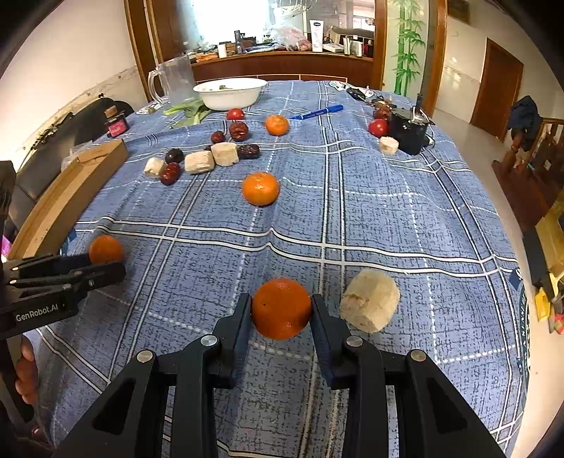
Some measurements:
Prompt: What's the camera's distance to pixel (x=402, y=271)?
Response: About 14.7cm.

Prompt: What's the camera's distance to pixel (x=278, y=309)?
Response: About 9.8cm.

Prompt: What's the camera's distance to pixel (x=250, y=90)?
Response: About 32.8cm.

